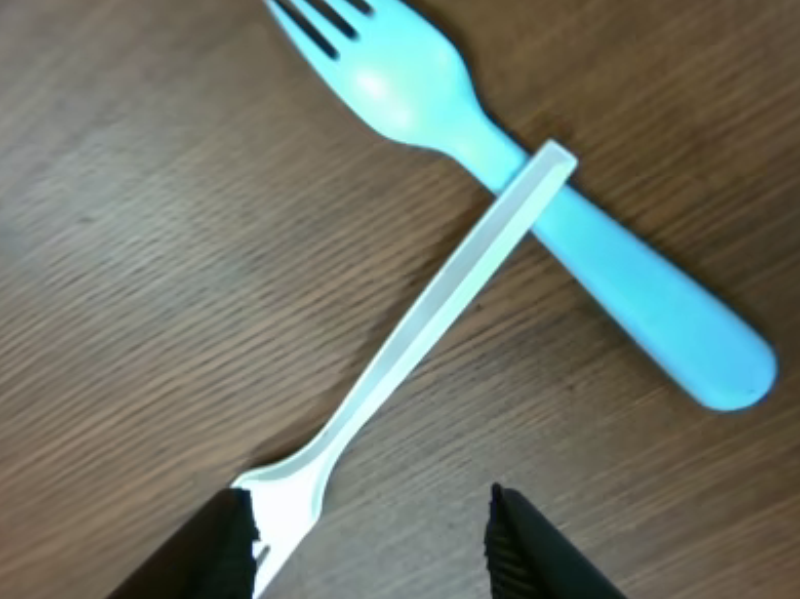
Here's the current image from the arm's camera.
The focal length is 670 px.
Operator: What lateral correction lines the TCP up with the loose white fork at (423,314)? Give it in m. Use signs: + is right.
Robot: 0.013
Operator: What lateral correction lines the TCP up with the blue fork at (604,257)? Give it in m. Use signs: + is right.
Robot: 0.057
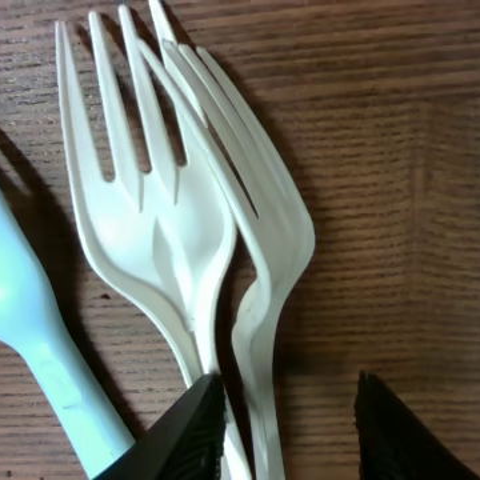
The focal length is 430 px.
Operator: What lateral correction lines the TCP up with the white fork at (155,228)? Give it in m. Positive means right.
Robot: -0.025
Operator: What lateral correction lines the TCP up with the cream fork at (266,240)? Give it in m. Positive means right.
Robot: -0.004
